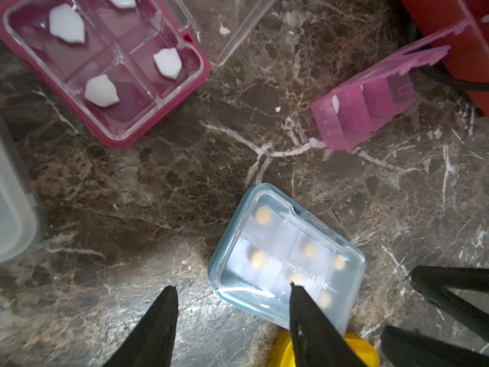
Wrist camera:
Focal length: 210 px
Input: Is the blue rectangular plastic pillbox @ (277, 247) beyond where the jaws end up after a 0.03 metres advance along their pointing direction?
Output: yes
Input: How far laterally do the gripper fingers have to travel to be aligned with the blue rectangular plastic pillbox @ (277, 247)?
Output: right 0.032 metres
